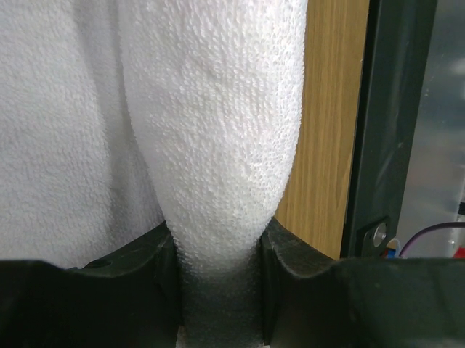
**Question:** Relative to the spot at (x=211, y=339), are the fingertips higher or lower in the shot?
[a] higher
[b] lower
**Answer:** [a] higher

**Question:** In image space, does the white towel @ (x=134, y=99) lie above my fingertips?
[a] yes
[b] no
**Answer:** [a] yes

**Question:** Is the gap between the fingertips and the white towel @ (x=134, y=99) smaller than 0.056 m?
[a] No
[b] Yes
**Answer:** [a] No

